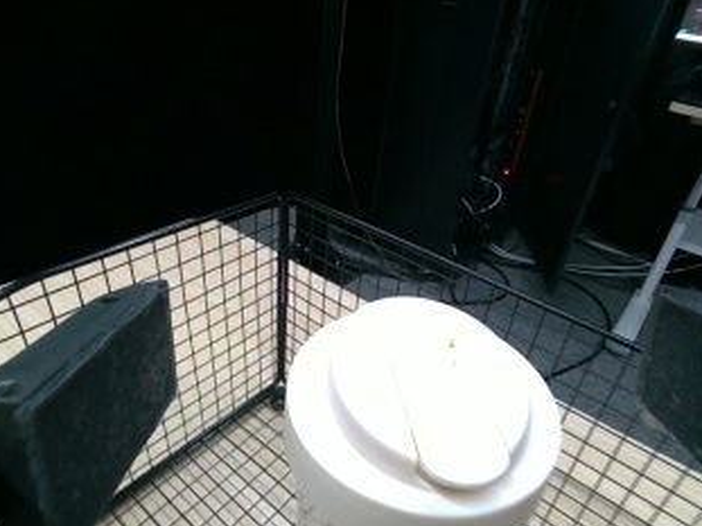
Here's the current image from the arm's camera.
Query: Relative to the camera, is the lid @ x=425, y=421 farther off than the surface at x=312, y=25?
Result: no
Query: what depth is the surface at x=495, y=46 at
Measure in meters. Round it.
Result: 1.3
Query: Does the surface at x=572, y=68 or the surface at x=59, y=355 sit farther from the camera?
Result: surface at x=572, y=68
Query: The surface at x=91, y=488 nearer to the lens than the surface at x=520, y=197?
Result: yes
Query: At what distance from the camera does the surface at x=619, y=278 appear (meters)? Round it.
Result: 1.8
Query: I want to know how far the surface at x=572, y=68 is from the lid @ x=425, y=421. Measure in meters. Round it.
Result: 1.5
